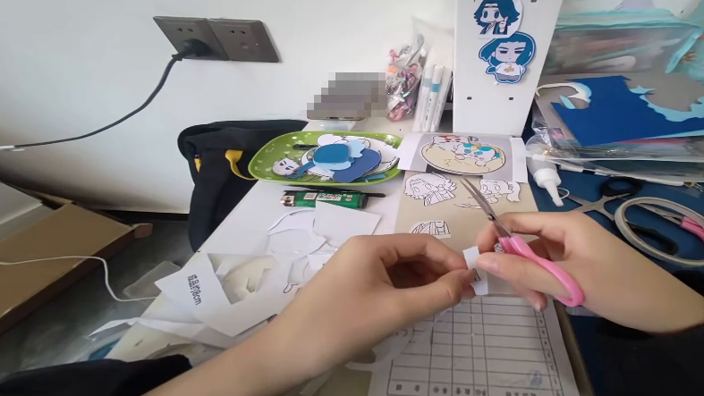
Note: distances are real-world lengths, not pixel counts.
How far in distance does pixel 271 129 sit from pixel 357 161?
37.9 cm

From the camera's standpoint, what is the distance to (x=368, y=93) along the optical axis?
0.447 meters

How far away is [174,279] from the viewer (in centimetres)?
30.0

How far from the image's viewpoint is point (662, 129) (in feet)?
0.666

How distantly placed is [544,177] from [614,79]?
20.2 cm

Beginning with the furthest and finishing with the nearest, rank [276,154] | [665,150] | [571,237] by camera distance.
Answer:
[276,154], [665,150], [571,237]

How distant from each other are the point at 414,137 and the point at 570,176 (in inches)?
7.88

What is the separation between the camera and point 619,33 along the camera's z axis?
236 millimetres

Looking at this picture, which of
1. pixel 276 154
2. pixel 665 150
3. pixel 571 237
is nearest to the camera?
pixel 571 237

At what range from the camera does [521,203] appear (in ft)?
0.813

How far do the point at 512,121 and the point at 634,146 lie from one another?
0.455 ft

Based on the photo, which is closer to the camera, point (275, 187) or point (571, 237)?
point (571, 237)

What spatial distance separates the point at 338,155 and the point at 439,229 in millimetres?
171

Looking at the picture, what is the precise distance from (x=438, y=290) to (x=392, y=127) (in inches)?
12.85

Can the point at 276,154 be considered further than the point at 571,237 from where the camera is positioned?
Yes

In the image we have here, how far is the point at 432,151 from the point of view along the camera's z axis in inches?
12.00

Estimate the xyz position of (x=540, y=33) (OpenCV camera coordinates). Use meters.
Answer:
(0.168, -0.202, 0.197)

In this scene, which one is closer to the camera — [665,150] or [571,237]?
[571,237]

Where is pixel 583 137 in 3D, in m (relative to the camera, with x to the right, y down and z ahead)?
(0.228, -0.077, 0.226)

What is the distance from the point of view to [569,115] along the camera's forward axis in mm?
241

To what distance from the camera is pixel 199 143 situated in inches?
25.48

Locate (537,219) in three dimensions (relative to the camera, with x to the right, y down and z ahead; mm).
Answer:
(112, 20, 156)

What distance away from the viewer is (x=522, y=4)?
0.593 feet
